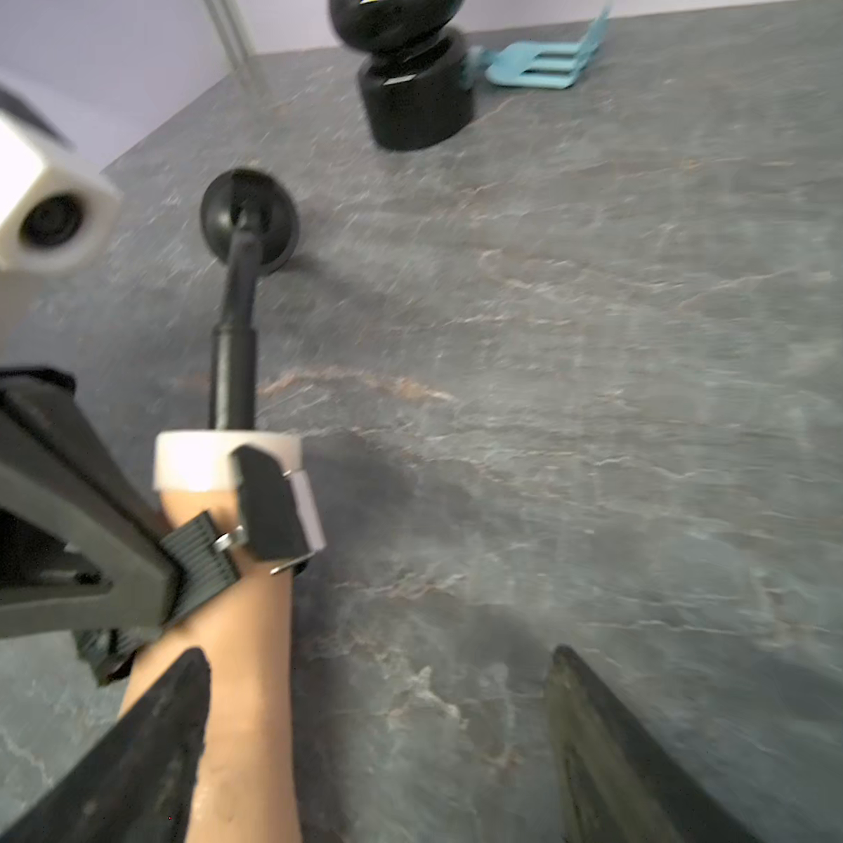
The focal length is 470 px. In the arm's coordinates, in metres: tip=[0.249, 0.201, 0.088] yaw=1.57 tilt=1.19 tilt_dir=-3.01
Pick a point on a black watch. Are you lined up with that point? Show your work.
Black watch: at (199, 563)
Going straight down, the gripper lands at: (449, 743)
Gap right in the image ≈ -0.054 m
Gap up in the image ≈ 0.032 m
Image right, in the arm's axes = (cos(yaw), sin(yaw)) = (cos(1.57), sin(1.57)) = (0.001, 1.000)
Image up, in the arm's axes = (-sin(yaw), cos(yaw)) = (-1.000, 0.001)
Move = gap right × image right + gap up × image up = -0.054 × (0.001, 1.000) + 0.032 × (-1.000, 0.001) = (-0.032, -0.054) m
Target = tip + move = (0.249, 0.201) + (-0.032, -0.054) = (0.217, 0.147) m
Length of the move = √((-0.032)² + (-0.054)²) = 0.063 m
Lined up (within 0.02 m)? 0.063 ≥ 0.02, so no
